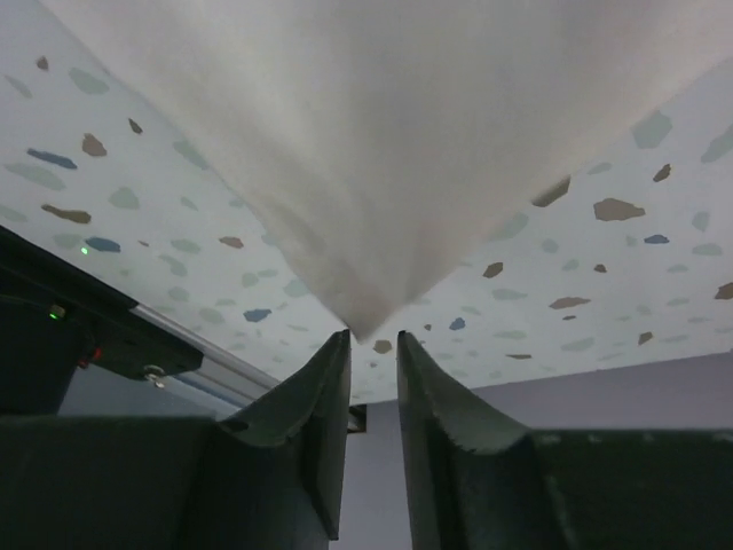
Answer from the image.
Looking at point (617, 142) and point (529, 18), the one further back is point (617, 142).
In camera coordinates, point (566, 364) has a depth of 32.1 centimeters.
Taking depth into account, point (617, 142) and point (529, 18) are 5.9 centimeters apart.
